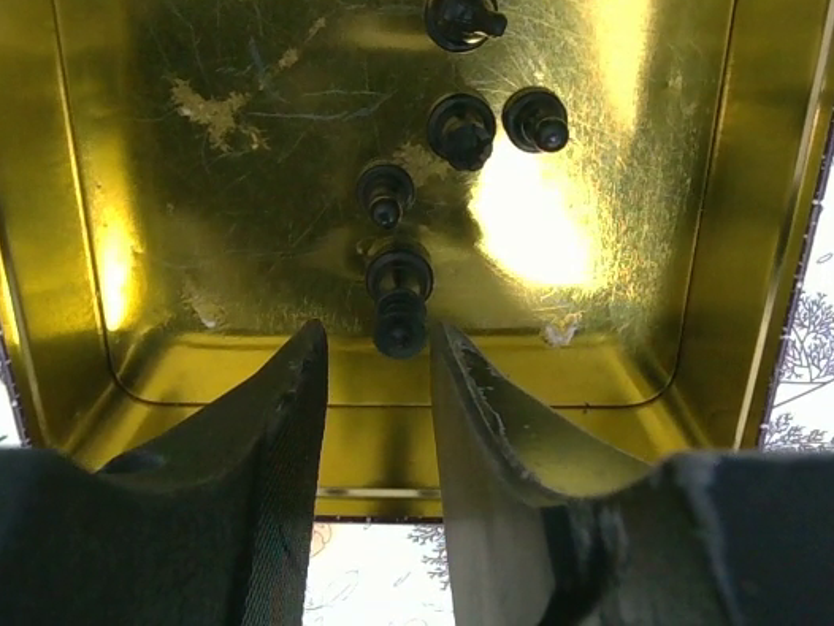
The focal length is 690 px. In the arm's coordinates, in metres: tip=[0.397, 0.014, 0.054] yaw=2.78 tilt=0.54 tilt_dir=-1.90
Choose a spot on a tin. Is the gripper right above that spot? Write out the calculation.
Tin: pixel (70, 183)
Where the gripper would land: (382, 312)
Error right in the image: about -0.081 m
Error up in the image: about 0.026 m
Image right, in the arm's axes = (cos(yaw), sin(yaw)) = (cos(2.78), sin(2.78)) = (-0.935, 0.354)
Image up, in the arm's axes = (-sin(yaw), cos(yaw)) = (-0.354, -0.935)
Move = error right * image right + error up * image up = -0.081 * (-0.935, 0.354) + 0.026 * (-0.354, -0.935) = (0.067, -0.053) m
Target = tip + move = (0.397, 0.014) + (0.067, -0.053) = (0.464, -0.039) m
Distance to move = sqrt(0.067^2 + (-0.053)^2) = 0.085 m
Lined up (within 0.02 m)? 0.085 >= 0.02, so no
